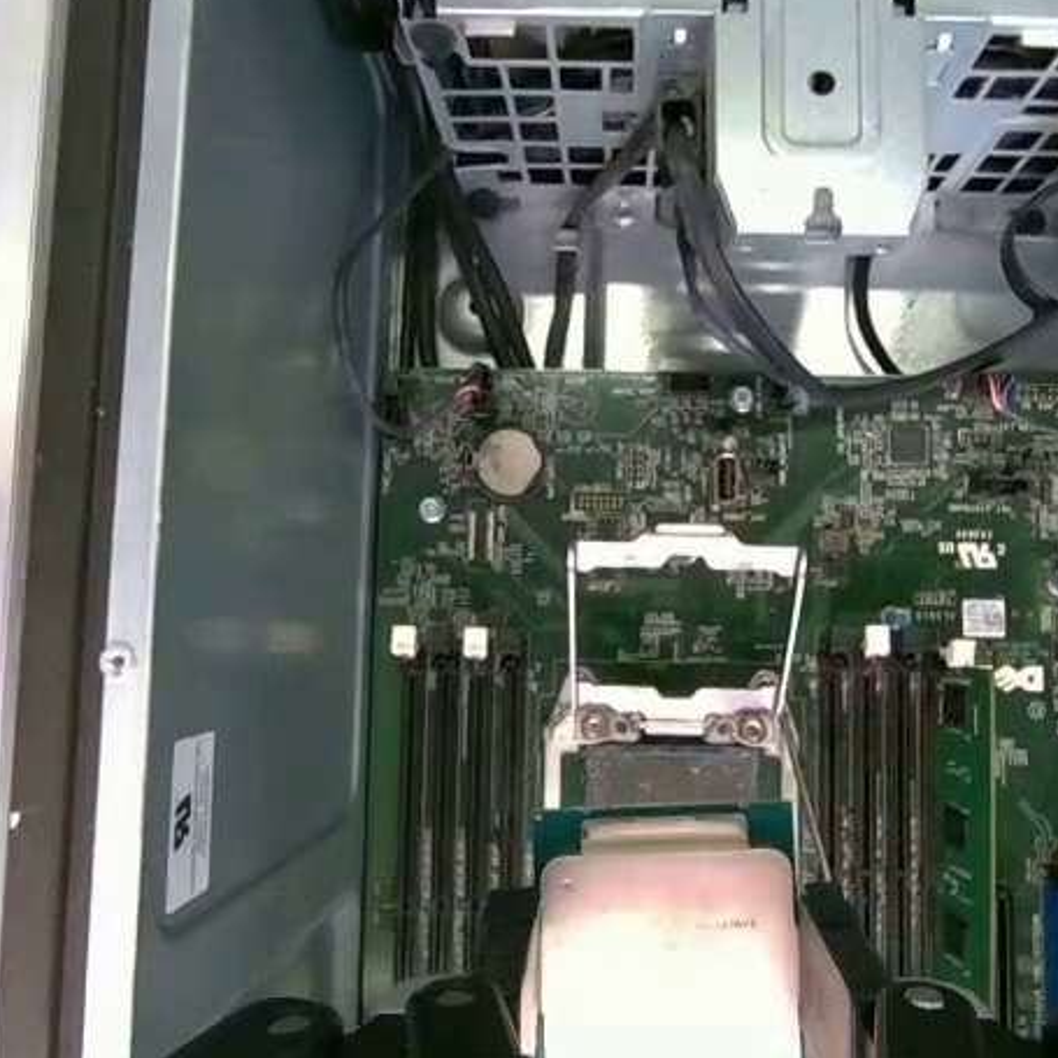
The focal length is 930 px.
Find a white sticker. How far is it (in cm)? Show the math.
Pixel: (189, 826)
Opposite edges: (186, 904), (193, 739)
Size in the image = √((193 - 186)² + (904 - 739)²) = 165 px
Real size ≈ 3.0 cm
Distance = focal length · real size / size in the image = 930 · 3.0 / 165 = 16.9 cm
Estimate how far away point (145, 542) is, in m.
0.132
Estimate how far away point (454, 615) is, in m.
0.280
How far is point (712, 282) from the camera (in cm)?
22.7
